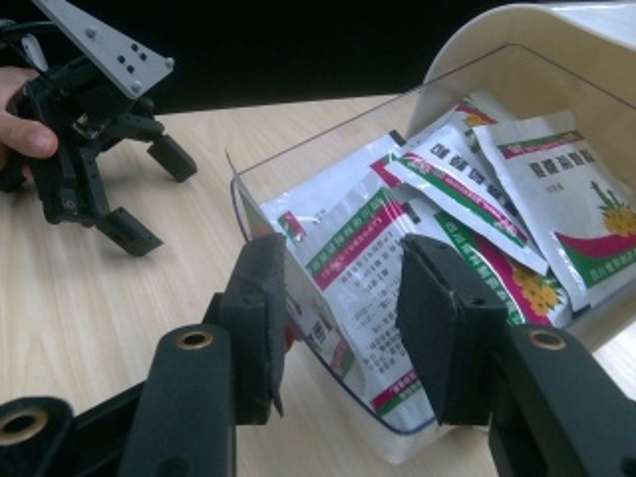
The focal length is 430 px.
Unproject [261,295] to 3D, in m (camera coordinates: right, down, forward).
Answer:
(-0.010, 0.010, 0.076)

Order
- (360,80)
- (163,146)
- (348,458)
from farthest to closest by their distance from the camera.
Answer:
(360,80), (163,146), (348,458)

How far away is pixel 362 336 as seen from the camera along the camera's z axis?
164 millimetres

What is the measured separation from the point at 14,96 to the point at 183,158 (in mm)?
127

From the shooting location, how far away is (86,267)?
0.289 meters

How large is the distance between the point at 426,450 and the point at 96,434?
0.750 feet

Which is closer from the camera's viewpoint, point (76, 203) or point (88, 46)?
point (88, 46)

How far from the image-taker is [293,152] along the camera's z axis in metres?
0.190

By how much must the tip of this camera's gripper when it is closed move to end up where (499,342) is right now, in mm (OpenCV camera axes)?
(26, 11, -38)

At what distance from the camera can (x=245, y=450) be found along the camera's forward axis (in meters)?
0.227

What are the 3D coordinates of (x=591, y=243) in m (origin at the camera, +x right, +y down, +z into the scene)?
(0.105, 0.002, 0.169)

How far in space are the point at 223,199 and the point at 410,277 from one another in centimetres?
29.2

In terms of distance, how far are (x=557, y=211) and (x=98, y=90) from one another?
259 millimetres

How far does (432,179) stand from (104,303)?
8.59 inches

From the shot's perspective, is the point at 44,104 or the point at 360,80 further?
the point at 360,80

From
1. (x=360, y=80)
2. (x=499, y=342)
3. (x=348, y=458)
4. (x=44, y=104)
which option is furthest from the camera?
(x=360, y=80)

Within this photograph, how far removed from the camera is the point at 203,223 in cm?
34.3

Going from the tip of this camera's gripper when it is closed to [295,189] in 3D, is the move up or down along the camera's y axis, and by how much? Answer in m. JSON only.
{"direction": "up", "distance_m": 0.029}

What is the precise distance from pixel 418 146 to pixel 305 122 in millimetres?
331

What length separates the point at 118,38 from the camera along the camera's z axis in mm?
256

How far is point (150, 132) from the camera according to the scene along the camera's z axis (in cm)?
34.3

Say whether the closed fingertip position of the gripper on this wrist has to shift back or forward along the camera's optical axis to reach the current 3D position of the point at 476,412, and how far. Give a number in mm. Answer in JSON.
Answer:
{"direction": "back", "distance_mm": 33}

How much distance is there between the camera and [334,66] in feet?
1.900

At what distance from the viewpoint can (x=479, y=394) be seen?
78 mm

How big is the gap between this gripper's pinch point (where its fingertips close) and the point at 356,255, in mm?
53

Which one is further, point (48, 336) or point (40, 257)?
point (40, 257)

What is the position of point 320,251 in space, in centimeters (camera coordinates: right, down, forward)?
(0.1, 0.5, 17.4)
